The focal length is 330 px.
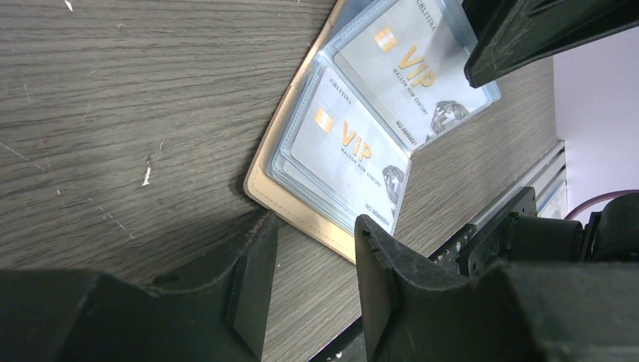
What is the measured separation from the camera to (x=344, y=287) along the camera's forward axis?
18.7 centimetres

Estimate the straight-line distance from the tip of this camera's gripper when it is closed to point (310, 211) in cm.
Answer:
0.7

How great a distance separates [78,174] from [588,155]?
66.4 cm

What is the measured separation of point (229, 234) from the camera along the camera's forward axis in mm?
138

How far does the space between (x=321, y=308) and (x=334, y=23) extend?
0.153 metres

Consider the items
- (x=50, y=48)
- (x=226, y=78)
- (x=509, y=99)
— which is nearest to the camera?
(x=50, y=48)

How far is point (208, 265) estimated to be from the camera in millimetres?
87

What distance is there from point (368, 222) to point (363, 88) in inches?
3.27

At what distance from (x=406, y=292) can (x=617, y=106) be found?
60.1 centimetres

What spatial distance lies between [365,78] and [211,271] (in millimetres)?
133

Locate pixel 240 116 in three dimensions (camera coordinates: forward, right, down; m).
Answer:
(0.140, -0.034, -0.029)

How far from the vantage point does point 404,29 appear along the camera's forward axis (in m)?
0.158

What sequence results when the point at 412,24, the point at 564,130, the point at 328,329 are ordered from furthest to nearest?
the point at 564,130, the point at 328,329, the point at 412,24

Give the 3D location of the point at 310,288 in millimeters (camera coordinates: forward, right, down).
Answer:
(170, -4, 55)

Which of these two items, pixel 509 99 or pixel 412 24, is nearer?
pixel 412 24

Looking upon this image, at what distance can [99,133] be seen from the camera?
0.348 feet

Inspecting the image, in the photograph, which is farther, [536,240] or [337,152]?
[536,240]

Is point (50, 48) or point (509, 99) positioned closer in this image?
point (50, 48)

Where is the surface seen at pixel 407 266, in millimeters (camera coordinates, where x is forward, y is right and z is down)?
(85, 23, 22)

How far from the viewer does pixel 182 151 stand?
124 mm

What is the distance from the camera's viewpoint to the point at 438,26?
15.7cm

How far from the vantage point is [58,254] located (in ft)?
0.327

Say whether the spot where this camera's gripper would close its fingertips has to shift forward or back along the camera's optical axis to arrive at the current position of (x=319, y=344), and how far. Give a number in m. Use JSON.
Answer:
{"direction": "forward", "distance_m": 0.026}

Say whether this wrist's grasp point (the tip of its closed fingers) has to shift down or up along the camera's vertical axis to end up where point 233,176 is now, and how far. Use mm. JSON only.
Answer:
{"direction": "up", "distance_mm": 21}

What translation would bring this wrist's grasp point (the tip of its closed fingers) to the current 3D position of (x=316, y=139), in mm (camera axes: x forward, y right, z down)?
(4, 1, -38)

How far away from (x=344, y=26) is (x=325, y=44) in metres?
0.013

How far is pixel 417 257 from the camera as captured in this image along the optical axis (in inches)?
3.66
